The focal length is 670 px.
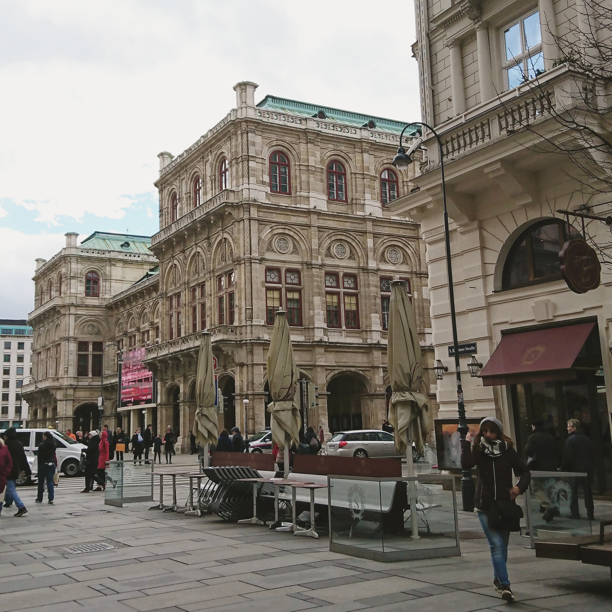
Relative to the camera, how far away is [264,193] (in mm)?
40438

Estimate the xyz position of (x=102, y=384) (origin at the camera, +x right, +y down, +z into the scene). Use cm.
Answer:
(-1575, 608, 5197)

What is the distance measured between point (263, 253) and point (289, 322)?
4402 millimetres

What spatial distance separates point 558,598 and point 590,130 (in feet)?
19.6

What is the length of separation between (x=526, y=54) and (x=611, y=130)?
3411 mm

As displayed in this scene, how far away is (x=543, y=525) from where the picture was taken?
7.70m

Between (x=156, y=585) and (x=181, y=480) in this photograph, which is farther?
(x=181, y=480)

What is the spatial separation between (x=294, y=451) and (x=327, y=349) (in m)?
25.2

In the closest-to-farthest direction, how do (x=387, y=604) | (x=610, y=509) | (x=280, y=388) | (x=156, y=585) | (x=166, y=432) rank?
1. (x=387, y=604)
2. (x=156, y=585)
3. (x=610, y=509)
4. (x=280, y=388)
5. (x=166, y=432)

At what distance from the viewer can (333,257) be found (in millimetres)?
42125

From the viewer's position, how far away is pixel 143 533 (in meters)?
10.9

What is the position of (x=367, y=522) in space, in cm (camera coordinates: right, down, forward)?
(74, 262, 813)

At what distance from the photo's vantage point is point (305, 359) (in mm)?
39562

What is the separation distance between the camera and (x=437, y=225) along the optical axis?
54.6 ft

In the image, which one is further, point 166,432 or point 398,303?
point 166,432

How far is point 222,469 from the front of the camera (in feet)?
39.8

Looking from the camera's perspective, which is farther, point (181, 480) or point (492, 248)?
point (181, 480)

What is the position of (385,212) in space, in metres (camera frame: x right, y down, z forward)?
(5.22, -6.11, 44.12)

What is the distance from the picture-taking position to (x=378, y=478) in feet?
26.2

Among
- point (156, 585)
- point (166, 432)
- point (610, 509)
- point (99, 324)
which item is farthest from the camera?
point (99, 324)

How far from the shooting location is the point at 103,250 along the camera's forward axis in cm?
6769

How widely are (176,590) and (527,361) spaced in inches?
356

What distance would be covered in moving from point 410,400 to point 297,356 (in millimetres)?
29284
